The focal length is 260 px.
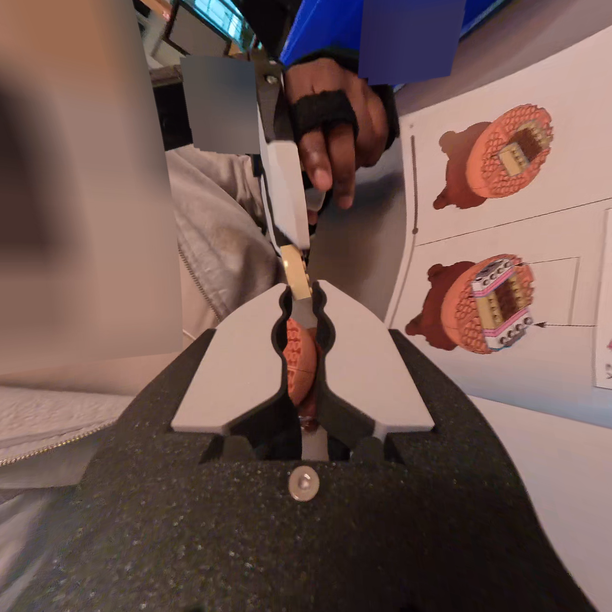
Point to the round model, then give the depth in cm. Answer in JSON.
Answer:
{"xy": [299, 360], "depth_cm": 17.7}

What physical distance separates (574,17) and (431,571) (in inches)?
10.58

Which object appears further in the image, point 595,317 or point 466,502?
point 595,317

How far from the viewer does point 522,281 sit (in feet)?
0.414

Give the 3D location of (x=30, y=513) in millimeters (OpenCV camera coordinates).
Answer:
(-232, 174, 216)

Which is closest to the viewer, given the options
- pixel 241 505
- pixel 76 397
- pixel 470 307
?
pixel 241 505

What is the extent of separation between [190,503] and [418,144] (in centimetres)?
27.7

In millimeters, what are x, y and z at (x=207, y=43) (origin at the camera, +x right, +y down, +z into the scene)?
(-597, -1587, 1555)

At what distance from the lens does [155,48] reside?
10.803 feet

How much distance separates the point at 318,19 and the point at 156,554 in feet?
1.129

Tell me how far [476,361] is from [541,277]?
0.049 m

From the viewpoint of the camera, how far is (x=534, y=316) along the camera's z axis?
0.380 ft

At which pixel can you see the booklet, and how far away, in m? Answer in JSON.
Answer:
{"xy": [536, 238], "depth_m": 0.129}

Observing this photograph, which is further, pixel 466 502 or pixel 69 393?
pixel 69 393

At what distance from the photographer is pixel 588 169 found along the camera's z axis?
121 millimetres

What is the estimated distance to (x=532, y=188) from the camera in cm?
13.9

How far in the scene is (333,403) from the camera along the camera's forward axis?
0.226ft

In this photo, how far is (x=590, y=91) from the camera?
0.130 m

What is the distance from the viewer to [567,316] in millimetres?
106
